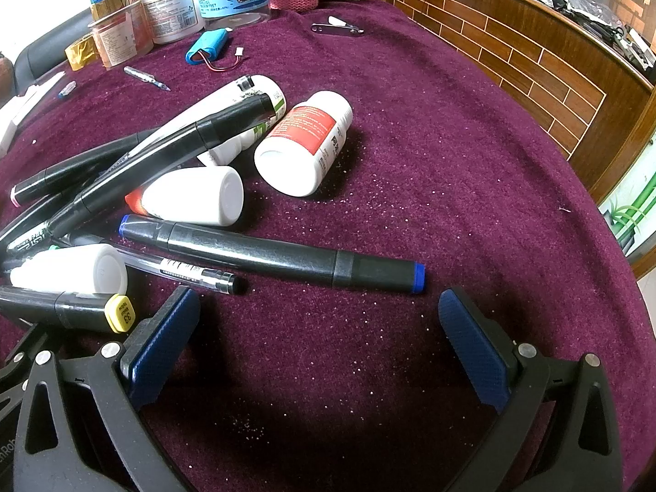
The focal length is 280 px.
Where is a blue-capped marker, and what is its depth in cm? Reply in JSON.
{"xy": [269, 255], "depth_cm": 12.6}
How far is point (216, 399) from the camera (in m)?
0.100
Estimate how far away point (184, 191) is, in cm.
12.8
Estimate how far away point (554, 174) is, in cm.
16.2
